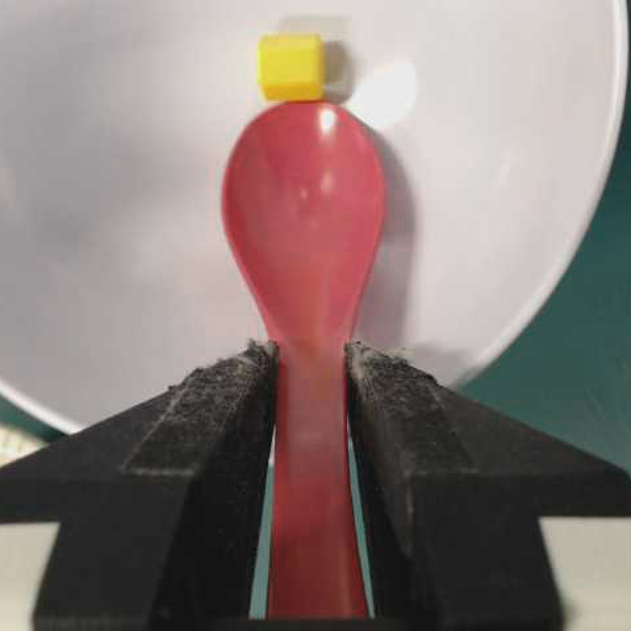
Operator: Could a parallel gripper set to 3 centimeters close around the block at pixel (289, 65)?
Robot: yes
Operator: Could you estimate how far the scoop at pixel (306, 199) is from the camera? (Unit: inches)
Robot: 7.6
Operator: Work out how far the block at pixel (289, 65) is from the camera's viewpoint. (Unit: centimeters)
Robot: 19.4
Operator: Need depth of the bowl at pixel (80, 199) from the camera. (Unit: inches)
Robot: 8.0
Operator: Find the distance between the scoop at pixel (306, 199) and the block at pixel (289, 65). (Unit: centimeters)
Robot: 3.1
